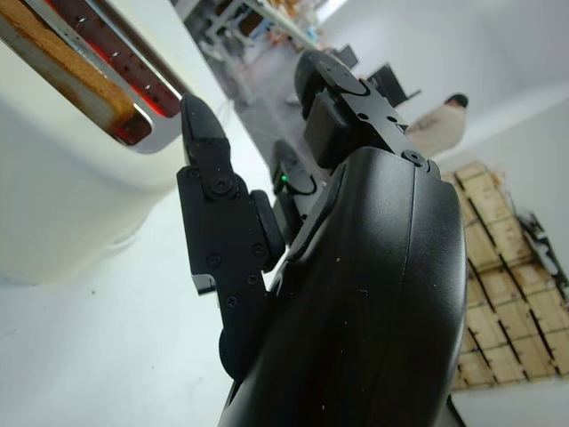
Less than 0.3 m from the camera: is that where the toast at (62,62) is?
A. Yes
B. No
A
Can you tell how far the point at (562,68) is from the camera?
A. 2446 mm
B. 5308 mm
A
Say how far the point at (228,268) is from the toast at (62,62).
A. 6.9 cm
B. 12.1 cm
B
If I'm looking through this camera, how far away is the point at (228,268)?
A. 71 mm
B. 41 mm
A
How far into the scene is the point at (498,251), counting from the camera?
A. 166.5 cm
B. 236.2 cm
B
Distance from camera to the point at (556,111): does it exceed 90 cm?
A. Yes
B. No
A
